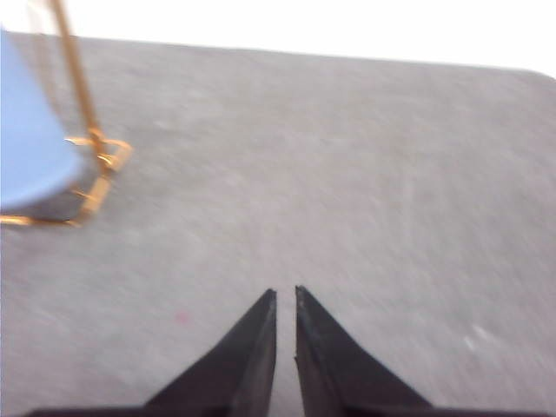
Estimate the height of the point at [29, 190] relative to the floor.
It's 4.6cm up.

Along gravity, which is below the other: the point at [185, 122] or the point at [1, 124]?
It's the point at [185, 122].

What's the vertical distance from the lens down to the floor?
It's 22.0cm up.

